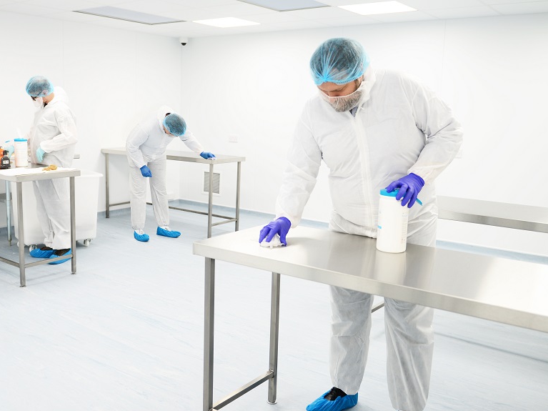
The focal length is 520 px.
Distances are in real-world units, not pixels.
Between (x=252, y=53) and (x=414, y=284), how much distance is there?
16.3 ft

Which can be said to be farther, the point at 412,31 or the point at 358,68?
the point at 412,31

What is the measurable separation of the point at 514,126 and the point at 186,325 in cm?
336

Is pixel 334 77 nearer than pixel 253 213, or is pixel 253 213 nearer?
pixel 334 77

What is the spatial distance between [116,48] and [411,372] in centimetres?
497

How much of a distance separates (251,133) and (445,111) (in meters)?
4.30

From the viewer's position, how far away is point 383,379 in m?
2.42

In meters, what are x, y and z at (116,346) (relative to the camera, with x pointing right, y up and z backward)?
(-0.82, -0.73, -2.67)

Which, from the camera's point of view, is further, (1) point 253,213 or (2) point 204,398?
(1) point 253,213

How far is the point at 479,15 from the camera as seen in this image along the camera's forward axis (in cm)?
446

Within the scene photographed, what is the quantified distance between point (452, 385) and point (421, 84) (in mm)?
1406

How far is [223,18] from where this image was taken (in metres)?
5.05

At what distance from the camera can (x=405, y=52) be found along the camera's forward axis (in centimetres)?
492

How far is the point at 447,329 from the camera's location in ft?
10.00

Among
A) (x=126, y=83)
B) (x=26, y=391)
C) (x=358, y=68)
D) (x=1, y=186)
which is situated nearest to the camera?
(x=358, y=68)

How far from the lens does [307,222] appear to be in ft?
18.7

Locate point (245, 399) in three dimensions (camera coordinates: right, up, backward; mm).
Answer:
(-124, -845, -2240)

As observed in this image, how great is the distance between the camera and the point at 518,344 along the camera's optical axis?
2888mm

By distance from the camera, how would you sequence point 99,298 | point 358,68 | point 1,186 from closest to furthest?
point 358,68
point 99,298
point 1,186

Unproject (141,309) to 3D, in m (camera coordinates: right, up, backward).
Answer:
(-0.82, -0.64, -3.16)

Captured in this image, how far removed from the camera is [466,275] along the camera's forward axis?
1.47 metres

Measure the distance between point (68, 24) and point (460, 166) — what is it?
407cm

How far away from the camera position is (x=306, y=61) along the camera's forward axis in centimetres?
549
